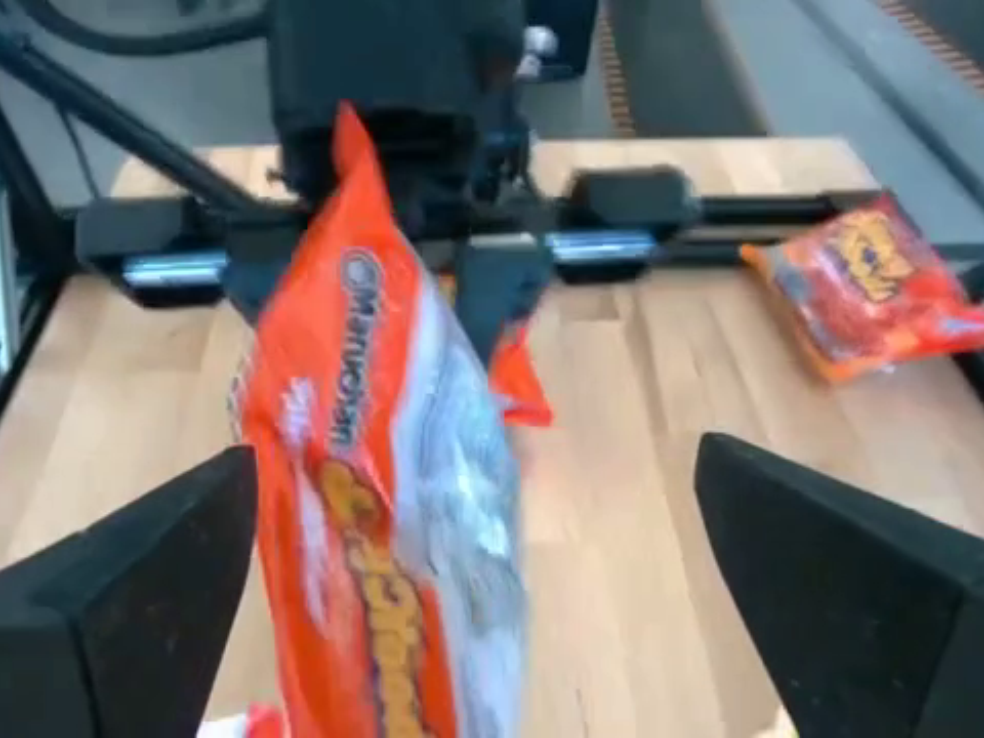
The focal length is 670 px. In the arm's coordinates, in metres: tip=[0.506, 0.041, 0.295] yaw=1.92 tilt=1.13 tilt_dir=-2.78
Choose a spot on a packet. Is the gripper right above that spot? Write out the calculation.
Packet: at (374, 536)
Going straight down, the gripper lands at: (468, 529)
Error right in the picture ≈ -0.016 m
Error up in the picture ≈ -0.001 m
Picture right, in the arm's axes = (cos(yaw), sin(yaw)) = (cos(1.92), sin(1.92)) = (-0.342, 0.940)
Picture up, in the arm's axes = (-sin(yaw), cos(yaw)) = (-0.940, -0.342)
Move = error right × picture right + error up × picture up = -0.016 × (-0.342, 0.940) + (-0.001) × (-0.940, -0.342) = (0.006, -0.015) m
Target = tip + move = (0.506, 0.041) + (0.006, -0.015) = (0.512, 0.026) m
Length of the move = √(0.006² + (-0.015)²) = 0.016 m
Lined up (within 0.02 m)? 0.016 < 0.02, so yes
